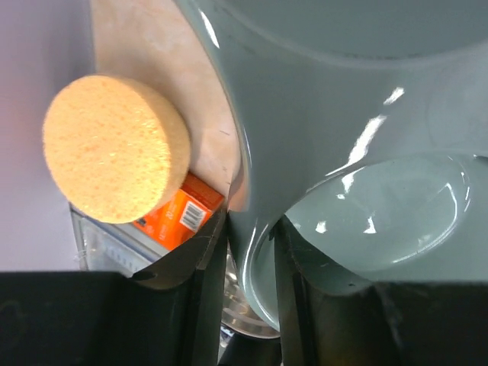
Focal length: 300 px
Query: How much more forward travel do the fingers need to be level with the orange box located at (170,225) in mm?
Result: ~72 millimetres.
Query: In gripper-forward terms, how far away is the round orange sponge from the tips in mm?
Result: ~75 millimetres.
